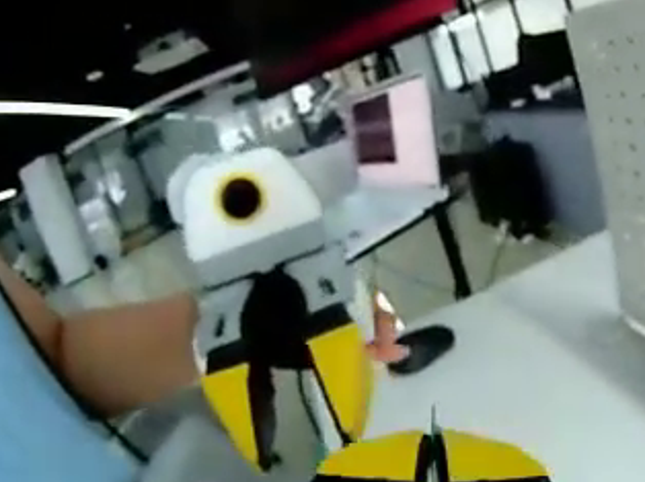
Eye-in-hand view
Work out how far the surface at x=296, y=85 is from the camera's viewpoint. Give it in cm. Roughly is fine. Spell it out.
ninety-one centimetres
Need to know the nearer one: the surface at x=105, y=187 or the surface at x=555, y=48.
the surface at x=555, y=48
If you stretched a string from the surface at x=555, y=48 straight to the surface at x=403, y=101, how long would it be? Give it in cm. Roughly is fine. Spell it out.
two hundred twenty-nine centimetres
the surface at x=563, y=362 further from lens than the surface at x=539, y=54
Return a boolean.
false
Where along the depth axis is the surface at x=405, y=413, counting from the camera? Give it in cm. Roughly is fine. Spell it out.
forty-seven centimetres
